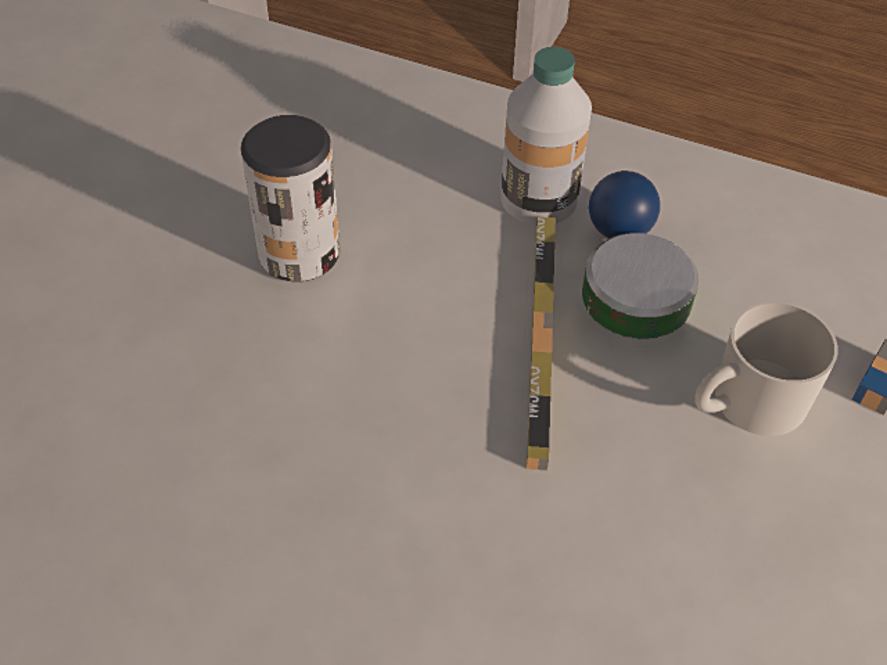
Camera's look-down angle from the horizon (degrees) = 51°
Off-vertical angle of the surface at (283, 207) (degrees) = 0°
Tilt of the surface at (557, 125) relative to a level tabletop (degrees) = 57°
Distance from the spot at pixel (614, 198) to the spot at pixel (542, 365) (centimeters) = 15.3 centimeters
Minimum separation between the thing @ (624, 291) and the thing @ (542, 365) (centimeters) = 2.3 centimeters
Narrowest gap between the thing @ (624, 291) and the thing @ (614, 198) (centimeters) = 0.4 centimeters
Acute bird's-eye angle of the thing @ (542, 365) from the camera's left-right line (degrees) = 85°
